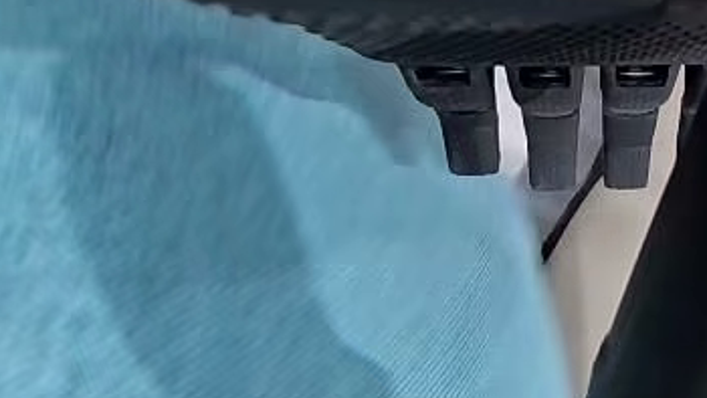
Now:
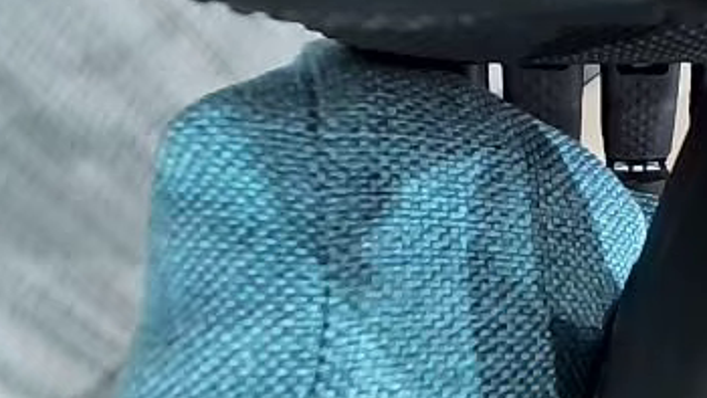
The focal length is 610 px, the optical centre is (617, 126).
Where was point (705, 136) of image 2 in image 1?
on the gripper
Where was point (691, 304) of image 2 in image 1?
on the gripper
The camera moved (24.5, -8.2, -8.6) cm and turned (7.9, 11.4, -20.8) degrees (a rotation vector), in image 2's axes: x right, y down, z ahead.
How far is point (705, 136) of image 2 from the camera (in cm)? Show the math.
In image 1: it moves with the camera, so can't triangulate
Estimated depth ~ 6.5 cm
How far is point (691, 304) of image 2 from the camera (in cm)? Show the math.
In image 1: it moves with the camera, so can't triangulate
Estimated depth ~ 6.3 cm
